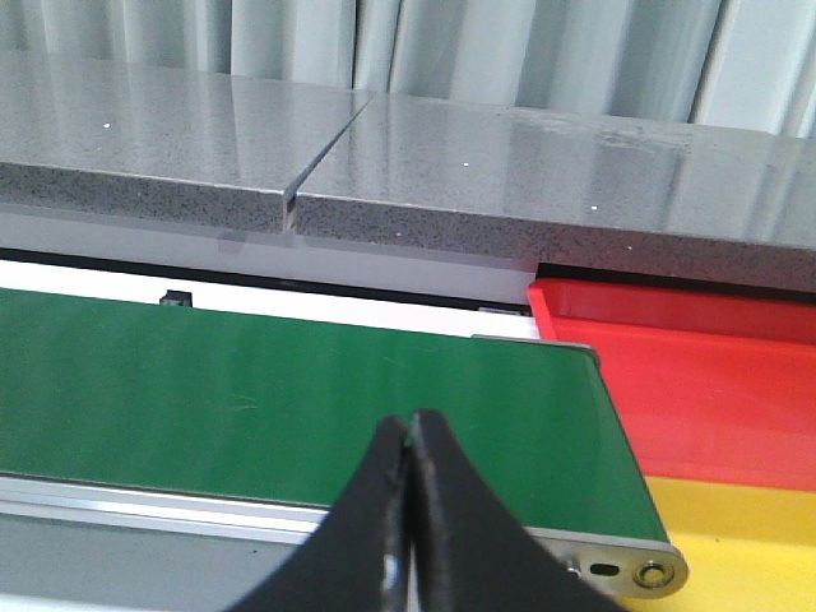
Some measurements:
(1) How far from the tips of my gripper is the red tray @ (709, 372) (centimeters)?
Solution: 45.0cm
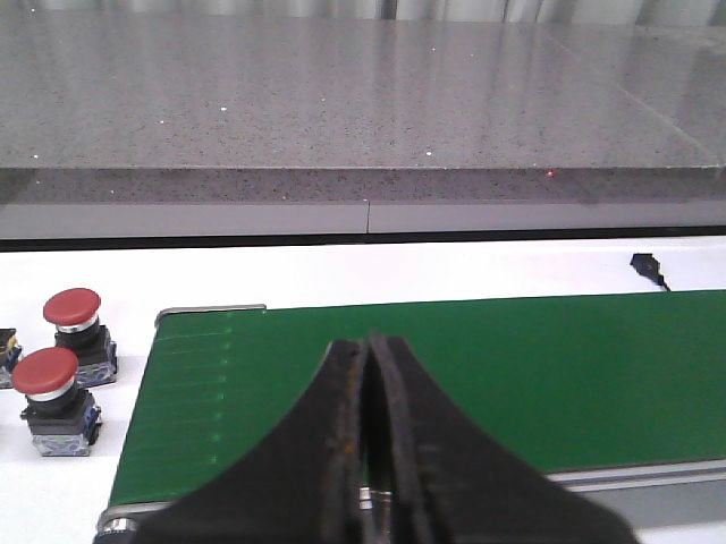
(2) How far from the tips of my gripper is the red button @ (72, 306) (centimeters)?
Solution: 36.0cm
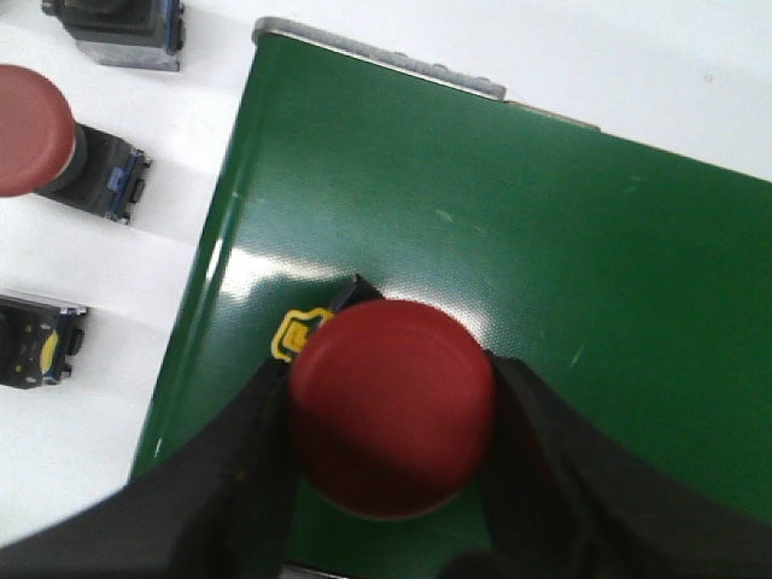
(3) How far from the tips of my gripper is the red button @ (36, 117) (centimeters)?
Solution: 13.5cm
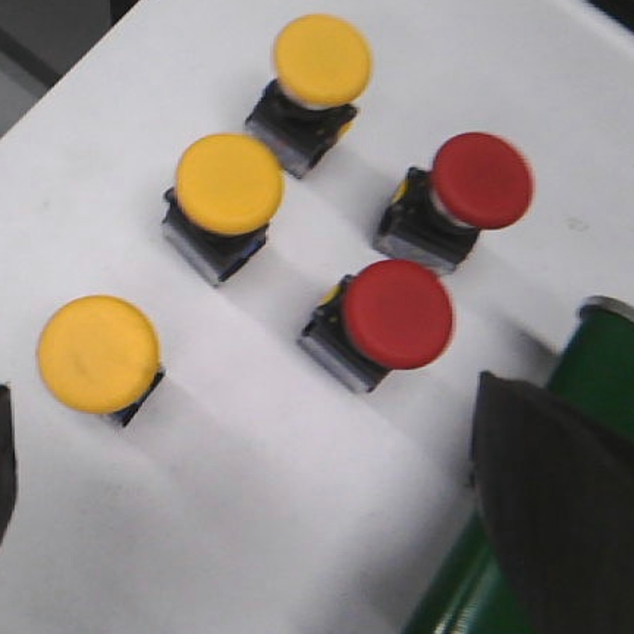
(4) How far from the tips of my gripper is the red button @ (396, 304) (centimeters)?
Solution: 14.1cm
